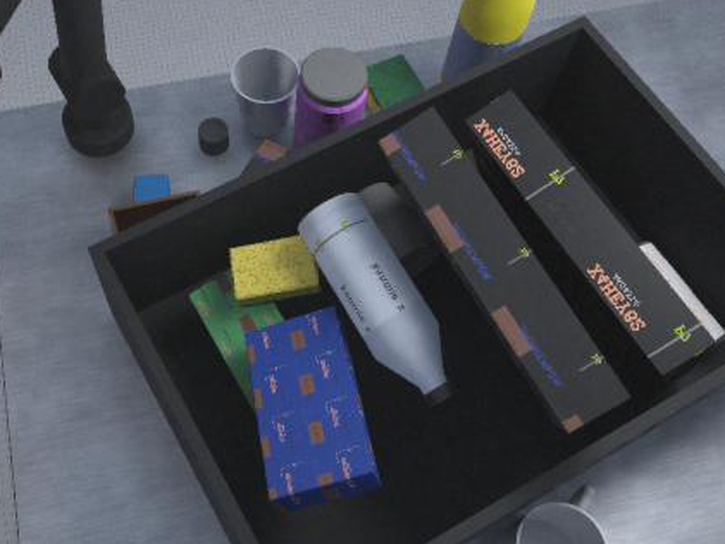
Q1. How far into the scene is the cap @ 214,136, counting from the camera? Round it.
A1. Around 42 inches.

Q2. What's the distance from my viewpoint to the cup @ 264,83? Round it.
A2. It's 44 inches away.

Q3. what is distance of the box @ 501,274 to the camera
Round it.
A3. Close to 30 inches.

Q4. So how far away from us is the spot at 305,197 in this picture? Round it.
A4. Roughly 39 inches from the viewpoint.

